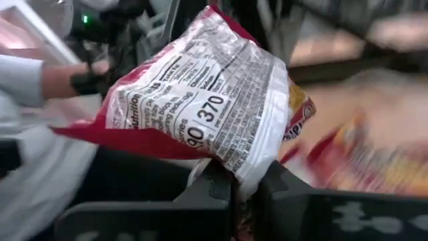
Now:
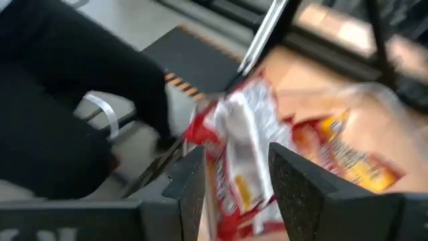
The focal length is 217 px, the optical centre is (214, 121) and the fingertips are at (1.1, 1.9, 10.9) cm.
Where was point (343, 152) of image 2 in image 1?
[368, 157]
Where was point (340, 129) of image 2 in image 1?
[358, 133]
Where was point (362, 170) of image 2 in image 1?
[402, 168]
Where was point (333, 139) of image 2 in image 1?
[352, 148]
